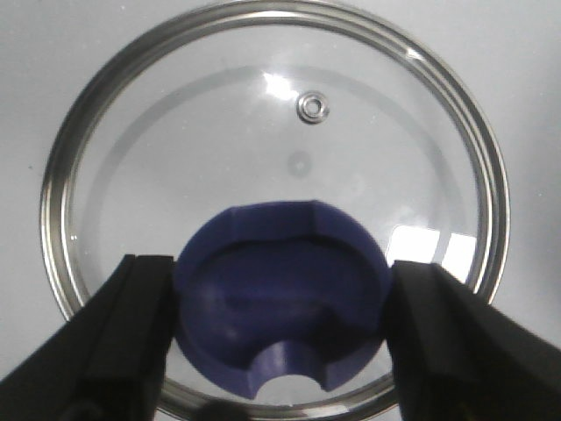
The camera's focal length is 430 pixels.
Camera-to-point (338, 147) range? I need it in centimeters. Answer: 18.3 centimeters
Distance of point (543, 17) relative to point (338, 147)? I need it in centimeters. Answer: 9.6 centimeters
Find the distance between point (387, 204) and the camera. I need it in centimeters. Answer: 18.8 centimeters
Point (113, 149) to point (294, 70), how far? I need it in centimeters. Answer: 8.3 centimeters
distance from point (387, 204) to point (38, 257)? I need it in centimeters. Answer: 15.5 centimeters
